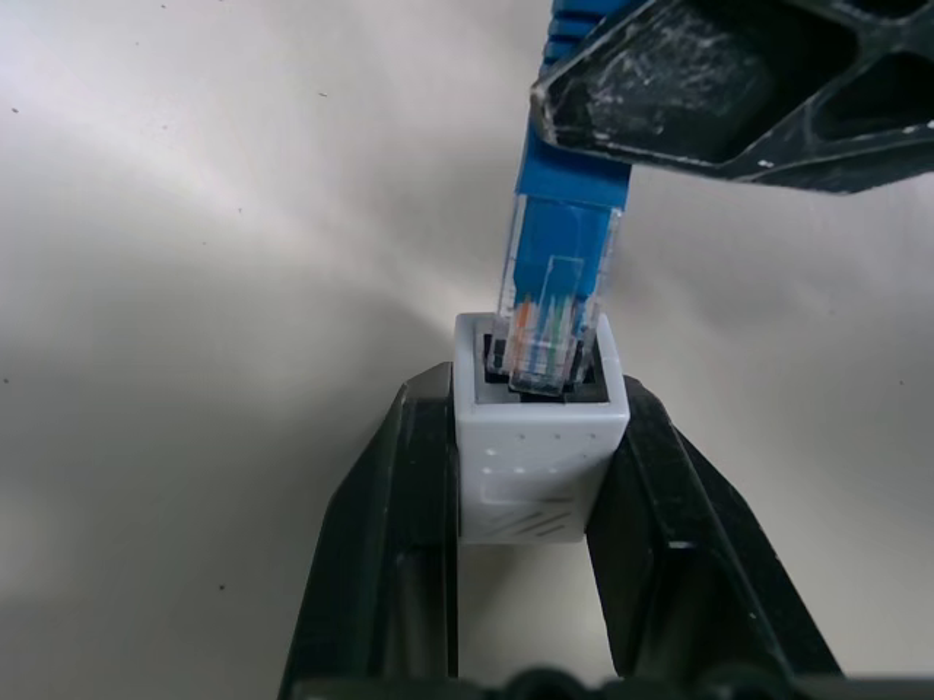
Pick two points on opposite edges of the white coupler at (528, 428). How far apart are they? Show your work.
Actual span ≈ 2.1 cm
Edges: (456, 428), (625, 428)
Span in the image = 625 − 456 = 169 px
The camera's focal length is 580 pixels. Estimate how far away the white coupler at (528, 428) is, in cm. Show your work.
Distance = focal length × actual span / span in the image = 580 × 2.1 / 169 = 7.2 cm
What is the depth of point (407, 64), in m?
0.135
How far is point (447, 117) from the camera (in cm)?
13.1
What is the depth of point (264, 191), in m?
0.114
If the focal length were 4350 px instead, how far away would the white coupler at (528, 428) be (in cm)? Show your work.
Distance = focal length × actual span / span in the image = 4350 × 2.1 / 169 = 54.1 cm
